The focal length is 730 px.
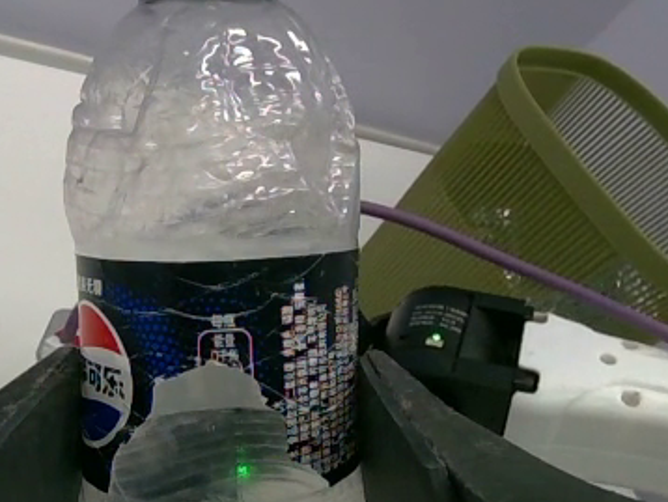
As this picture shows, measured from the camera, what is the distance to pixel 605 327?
52.5cm

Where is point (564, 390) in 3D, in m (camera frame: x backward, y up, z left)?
(-0.315, -0.059, -0.096)

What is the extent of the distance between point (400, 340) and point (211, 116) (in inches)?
8.85

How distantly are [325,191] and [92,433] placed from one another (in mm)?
60

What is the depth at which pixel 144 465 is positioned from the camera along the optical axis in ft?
0.396

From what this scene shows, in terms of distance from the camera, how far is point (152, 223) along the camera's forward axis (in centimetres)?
11.7

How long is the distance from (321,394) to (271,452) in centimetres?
1.3

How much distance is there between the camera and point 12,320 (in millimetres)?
527

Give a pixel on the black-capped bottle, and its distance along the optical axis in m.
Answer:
(222, 295), 0.117 m

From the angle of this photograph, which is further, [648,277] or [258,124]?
[648,277]

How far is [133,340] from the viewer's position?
0.119 metres

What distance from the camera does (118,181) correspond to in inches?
4.71

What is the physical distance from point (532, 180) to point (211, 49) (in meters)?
0.434

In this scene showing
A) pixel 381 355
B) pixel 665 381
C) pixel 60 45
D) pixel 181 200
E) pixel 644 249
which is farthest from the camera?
pixel 60 45

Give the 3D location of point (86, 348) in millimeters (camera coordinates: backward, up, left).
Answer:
(-127, -17, 44)

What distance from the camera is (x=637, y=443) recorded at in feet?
1.026

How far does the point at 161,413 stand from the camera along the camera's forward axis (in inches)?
4.68

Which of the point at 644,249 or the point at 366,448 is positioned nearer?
the point at 366,448
